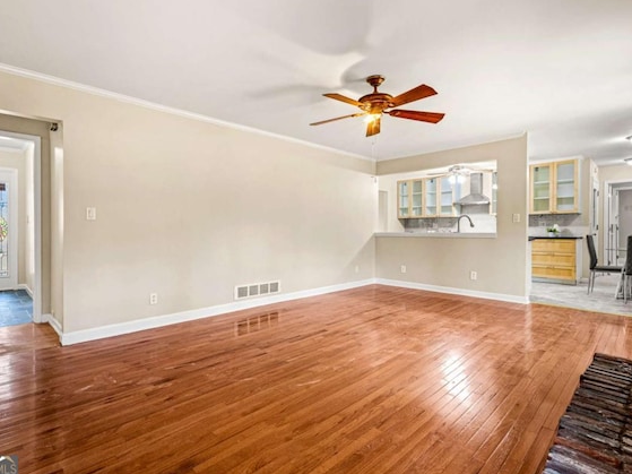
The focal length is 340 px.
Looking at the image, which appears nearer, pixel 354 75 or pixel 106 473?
pixel 106 473

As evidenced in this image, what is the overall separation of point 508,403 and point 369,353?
118 centimetres

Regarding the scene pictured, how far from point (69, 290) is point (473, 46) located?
14.0 ft

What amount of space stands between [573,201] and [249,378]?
7.42 meters

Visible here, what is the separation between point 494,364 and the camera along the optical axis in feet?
9.63

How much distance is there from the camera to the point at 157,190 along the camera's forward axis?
3934mm

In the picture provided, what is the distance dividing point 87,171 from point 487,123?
492 centimetres

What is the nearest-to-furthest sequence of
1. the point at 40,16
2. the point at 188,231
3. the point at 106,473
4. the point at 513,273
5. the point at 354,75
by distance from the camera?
1. the point at 106,473
2. the point at 40,16
3. the point at 354,75
4. the point at 188,231
5. the point at 513,273

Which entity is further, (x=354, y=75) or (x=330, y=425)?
(x=354, y=75)

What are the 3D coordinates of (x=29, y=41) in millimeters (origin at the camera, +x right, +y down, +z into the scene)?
(-2205, -1506, 2568)

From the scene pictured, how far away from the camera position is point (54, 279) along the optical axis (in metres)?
3.86

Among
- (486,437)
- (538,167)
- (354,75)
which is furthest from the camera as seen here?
(538,167)

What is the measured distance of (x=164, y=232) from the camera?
3.99 metres

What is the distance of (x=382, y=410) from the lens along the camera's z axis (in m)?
2.20

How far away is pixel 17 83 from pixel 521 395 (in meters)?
4.91

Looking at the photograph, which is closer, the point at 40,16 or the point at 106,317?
the point at 40,16

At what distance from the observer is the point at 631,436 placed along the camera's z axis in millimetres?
1271

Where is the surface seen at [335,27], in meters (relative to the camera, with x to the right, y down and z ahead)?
(0.13, -1.49, 2.44)

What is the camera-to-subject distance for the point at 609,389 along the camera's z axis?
1.62m

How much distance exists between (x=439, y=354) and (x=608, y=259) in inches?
304

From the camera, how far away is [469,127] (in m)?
4.85

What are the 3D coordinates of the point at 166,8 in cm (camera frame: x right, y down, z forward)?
(-98, -150, 222)

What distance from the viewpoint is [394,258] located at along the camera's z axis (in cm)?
683
